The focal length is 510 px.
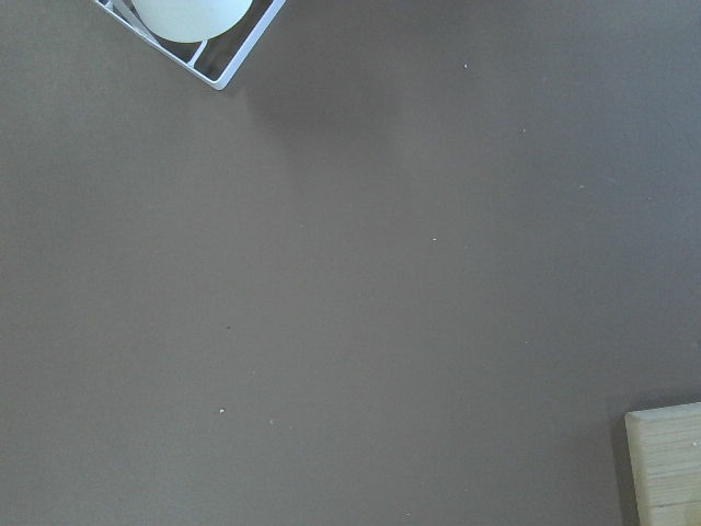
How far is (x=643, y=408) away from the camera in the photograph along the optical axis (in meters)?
0.378

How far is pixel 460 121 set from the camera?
38.8 cm

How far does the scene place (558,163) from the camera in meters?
0.385

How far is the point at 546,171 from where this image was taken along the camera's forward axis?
0.385 metres

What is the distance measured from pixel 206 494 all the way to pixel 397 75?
1.145 ft

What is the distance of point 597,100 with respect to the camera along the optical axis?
1.267 feet

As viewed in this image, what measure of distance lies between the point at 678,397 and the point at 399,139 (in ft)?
0.931

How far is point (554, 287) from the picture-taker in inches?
15.05

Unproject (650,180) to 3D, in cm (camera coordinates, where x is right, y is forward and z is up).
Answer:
(22.5, 38.3, 6.5)

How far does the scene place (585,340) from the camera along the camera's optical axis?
380 mm

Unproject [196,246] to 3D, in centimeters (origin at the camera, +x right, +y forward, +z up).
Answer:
(-11.8, 38.9, 1.5)

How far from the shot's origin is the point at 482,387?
1.249 feet

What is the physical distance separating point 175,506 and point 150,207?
22.7 centimetres

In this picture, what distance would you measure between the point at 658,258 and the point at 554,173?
0.100m

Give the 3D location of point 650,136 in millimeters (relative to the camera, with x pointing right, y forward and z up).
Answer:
(226, 384, 98)

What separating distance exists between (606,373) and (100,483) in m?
0.389

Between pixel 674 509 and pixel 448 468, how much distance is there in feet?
0.523

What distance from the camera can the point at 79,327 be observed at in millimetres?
389
